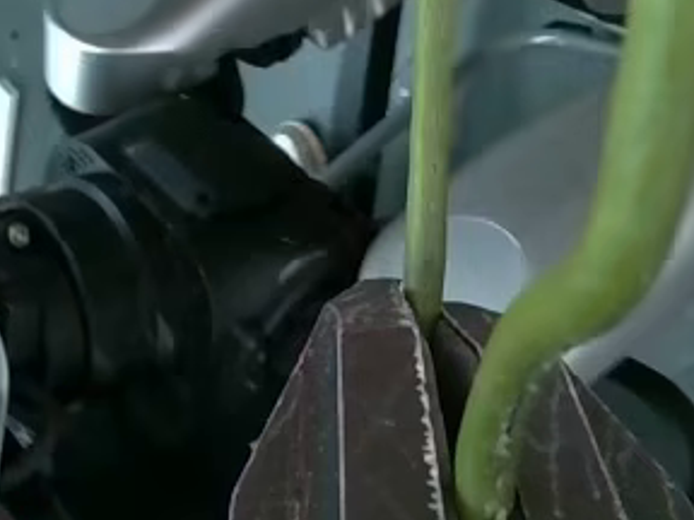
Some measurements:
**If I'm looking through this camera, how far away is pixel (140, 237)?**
31.8 cm

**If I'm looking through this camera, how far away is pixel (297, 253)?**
34.4 cm

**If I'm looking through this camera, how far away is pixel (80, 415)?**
31.1 cm

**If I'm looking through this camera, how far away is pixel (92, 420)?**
31.5 cm

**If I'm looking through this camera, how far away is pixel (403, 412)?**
6.8 cm

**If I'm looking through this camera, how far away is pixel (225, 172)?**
35.3 cm

